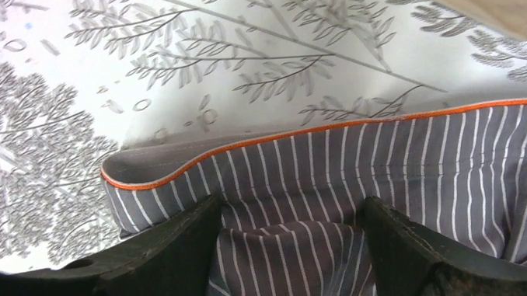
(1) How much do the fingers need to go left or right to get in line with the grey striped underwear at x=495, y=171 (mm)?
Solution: right by 90mm
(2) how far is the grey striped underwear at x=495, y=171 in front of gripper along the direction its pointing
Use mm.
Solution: 10mm
